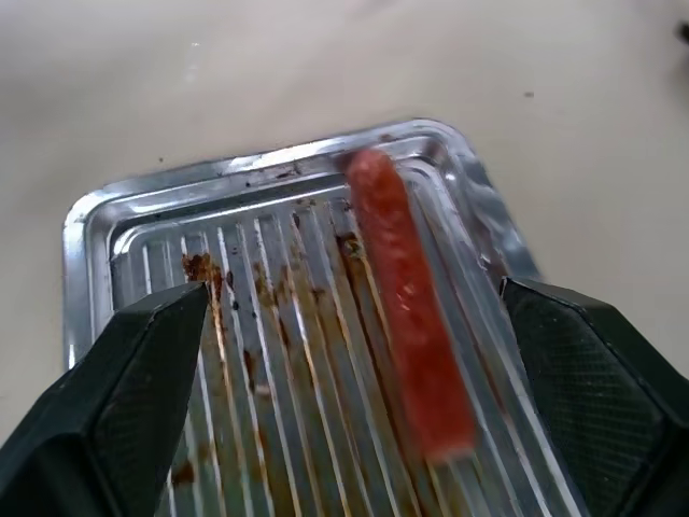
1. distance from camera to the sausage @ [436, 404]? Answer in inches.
Roughly 5.0 inches from the viewpoint.
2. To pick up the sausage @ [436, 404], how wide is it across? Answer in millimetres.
It's about 18 millimetres across.
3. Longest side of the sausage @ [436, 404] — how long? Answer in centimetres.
It's 10.7 centimetres long.
